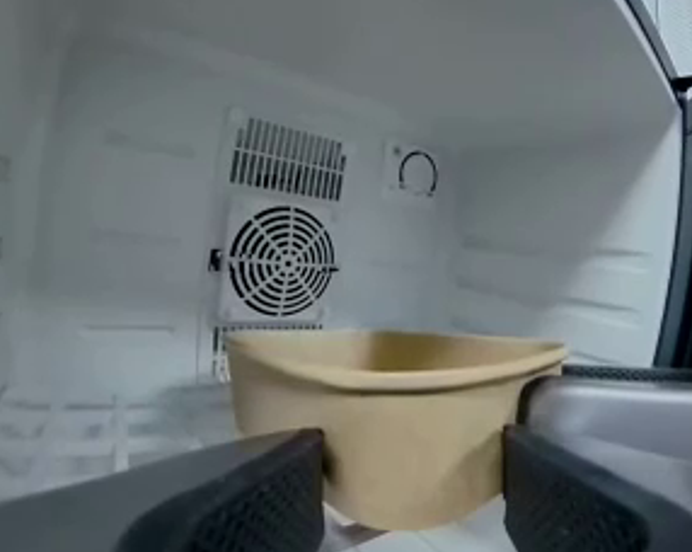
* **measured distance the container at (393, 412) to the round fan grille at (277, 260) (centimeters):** 18.7
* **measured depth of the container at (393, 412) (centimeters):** 8.7
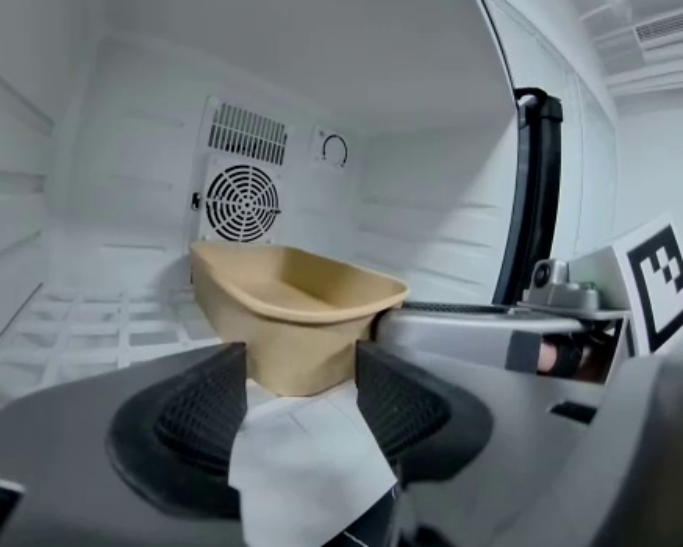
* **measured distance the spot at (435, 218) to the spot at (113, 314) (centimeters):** 31.8
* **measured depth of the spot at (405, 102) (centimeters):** 21.0
